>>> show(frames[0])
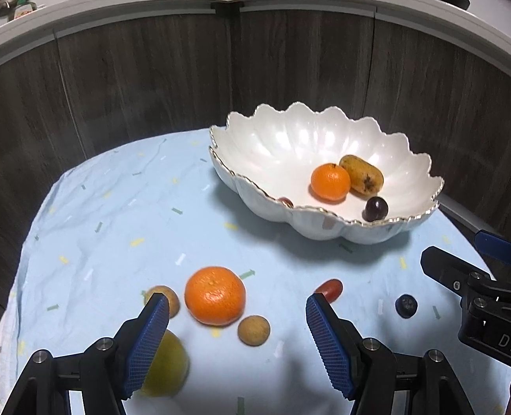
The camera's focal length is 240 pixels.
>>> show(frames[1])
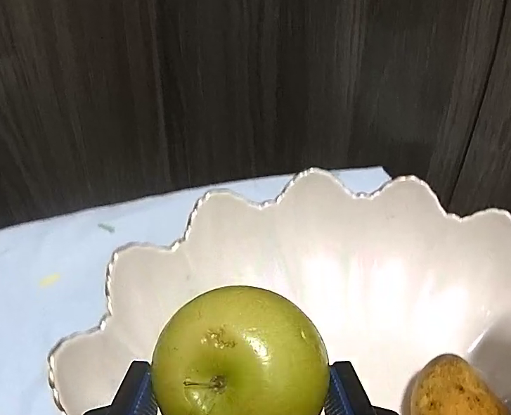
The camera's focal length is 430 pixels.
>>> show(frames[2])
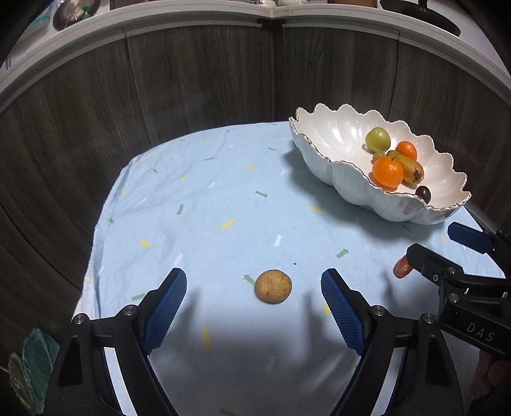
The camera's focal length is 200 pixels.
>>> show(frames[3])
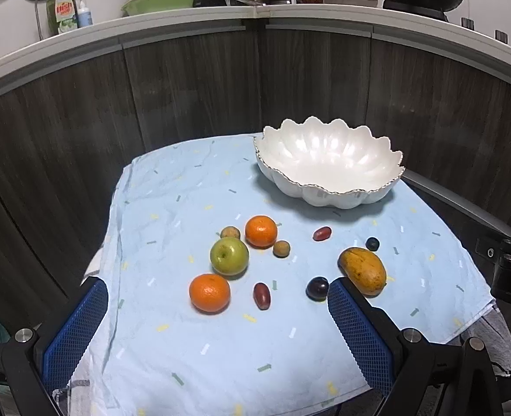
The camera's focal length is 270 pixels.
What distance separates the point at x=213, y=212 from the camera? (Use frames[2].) 8.4 inches
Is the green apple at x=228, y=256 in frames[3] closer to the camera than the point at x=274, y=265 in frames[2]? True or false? false
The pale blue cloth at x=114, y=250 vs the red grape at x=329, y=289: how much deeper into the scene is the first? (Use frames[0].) 1.3 inches
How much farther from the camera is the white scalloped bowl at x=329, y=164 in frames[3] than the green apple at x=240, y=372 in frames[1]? 17.9 inches
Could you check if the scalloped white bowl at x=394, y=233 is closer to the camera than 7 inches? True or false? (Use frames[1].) false
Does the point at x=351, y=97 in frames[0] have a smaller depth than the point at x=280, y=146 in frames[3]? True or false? true
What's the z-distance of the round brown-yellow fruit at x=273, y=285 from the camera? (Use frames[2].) 5.3 inches
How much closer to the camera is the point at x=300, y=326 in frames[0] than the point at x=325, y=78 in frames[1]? 9.5 inches
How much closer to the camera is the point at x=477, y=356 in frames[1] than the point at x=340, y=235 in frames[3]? 6.5 inches
